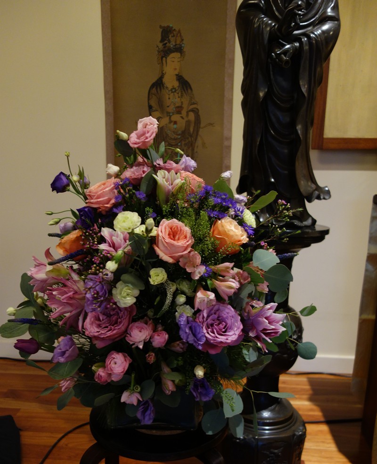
Query: What's your best estimate of how long the pink rose at x=108, y=324 is in cm?
Result: 10.8
Query: Please check if the orange-pink garden rose at x=172, y=240's width goes beyond 6 cm.
Result: yes
Query: What is the distance between the camera and the wooden stool at x=150, y=444 in cm?
Result: 115.6
Query: Before I do anything, I need to know how wide the lavender rose at x=220, y=327 is. (Unit: cm)
Result: 9.4
Query: Estimate how far from the lens the lavender rose at x=220, y=327 is. (Unit: cm)
Result: 103.6
